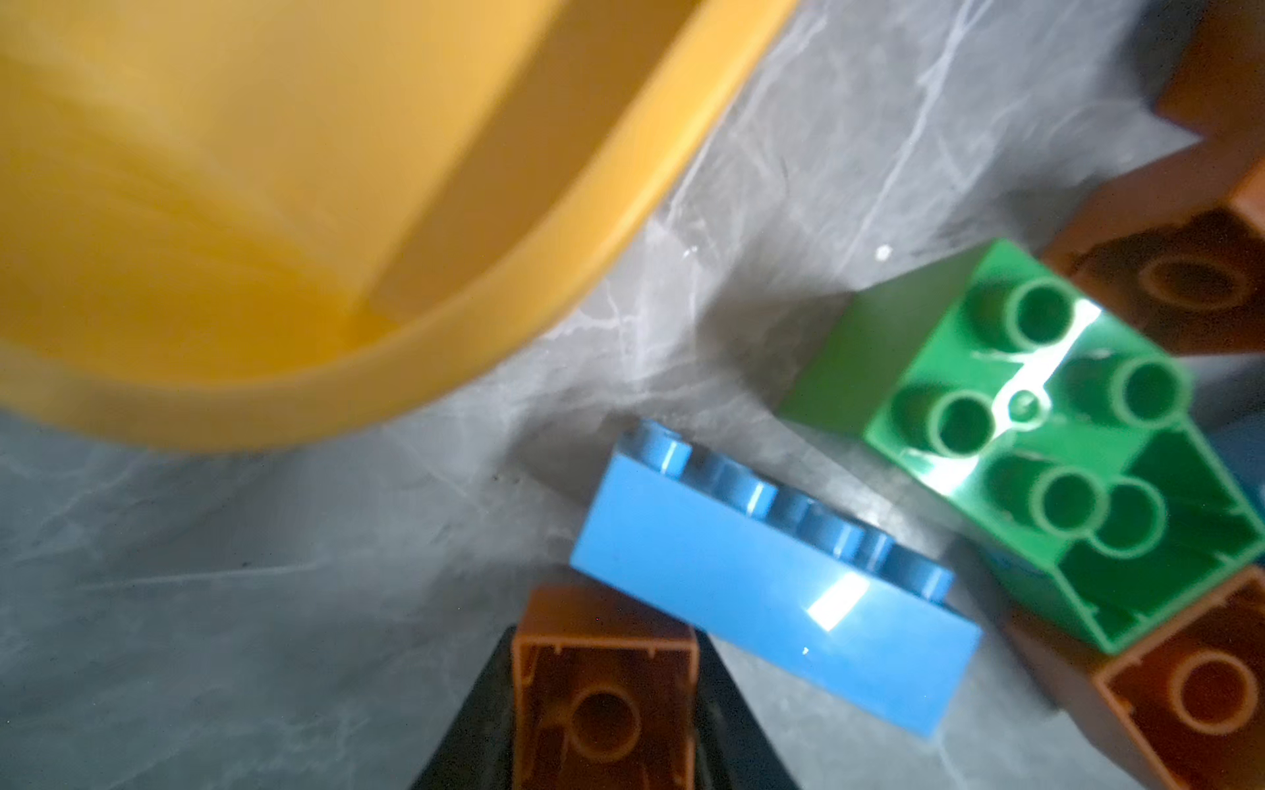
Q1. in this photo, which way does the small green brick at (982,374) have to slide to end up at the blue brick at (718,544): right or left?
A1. Left

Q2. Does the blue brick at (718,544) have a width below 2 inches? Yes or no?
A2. Yes

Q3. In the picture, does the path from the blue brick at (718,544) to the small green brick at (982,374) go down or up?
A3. Up

